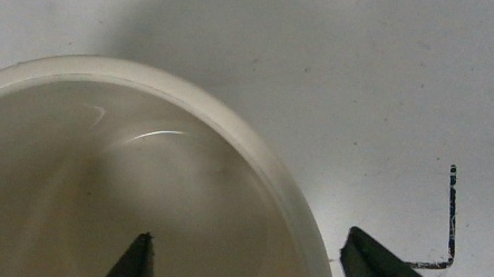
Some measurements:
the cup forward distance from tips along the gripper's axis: 4.1 cm.
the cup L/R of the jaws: Left.
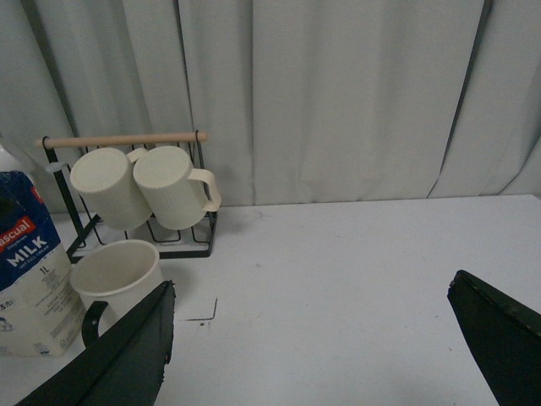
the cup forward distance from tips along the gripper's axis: 25.1 cm.
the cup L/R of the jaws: Left.
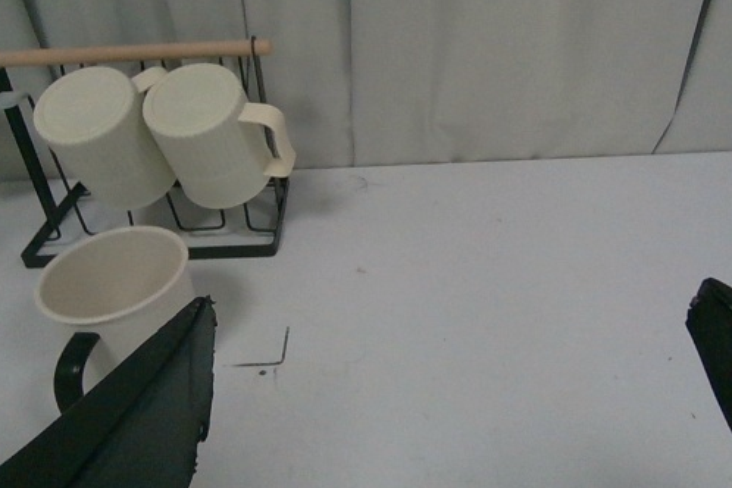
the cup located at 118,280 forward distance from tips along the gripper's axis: 25.2 cm.
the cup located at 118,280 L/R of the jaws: Left.
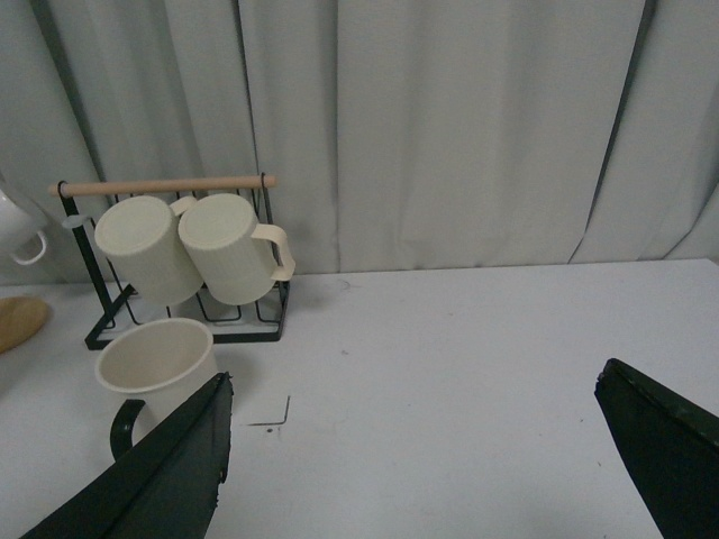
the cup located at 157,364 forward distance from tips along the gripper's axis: 25.0 cm.
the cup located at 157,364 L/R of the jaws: Left.
